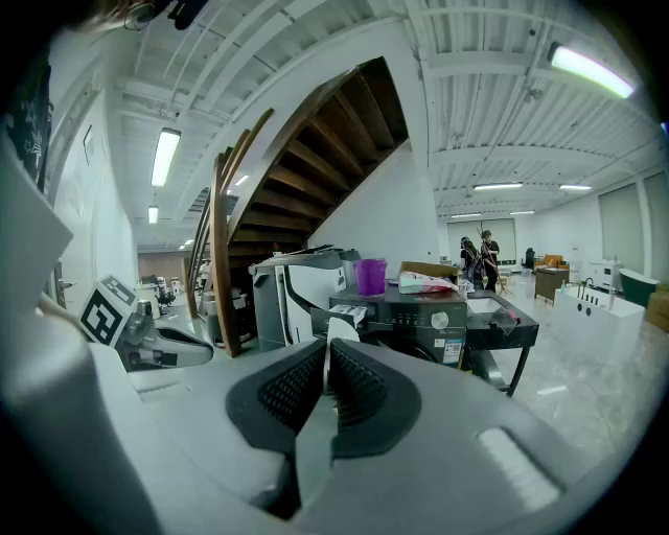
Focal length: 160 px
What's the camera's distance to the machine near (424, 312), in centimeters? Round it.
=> Maybe 53 cm.
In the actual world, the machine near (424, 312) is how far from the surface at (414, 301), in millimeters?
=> Just about 61 mm.
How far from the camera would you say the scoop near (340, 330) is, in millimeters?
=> 127 mm, roughly.
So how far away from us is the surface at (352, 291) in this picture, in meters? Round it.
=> Looks like 0.84 m.
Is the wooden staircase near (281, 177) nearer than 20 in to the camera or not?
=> no
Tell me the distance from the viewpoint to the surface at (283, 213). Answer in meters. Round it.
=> Close to 1.83 m.
